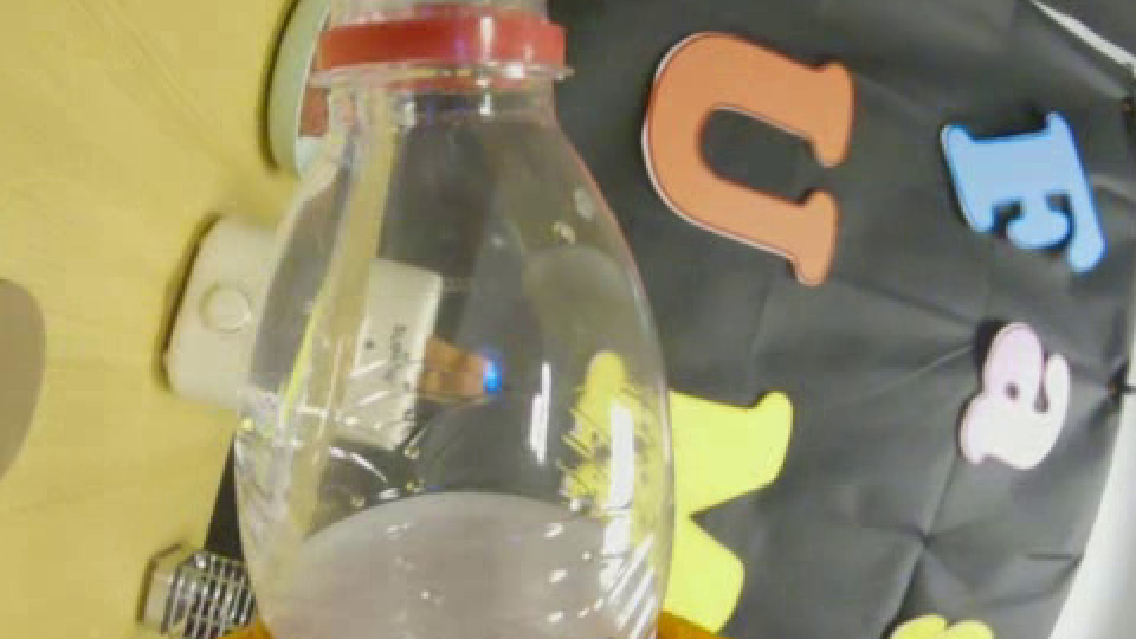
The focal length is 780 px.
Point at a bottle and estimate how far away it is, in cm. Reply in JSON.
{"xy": [450, 446], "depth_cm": 9.0}
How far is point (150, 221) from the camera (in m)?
0.446
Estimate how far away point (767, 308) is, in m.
0.903
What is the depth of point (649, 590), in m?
0.100
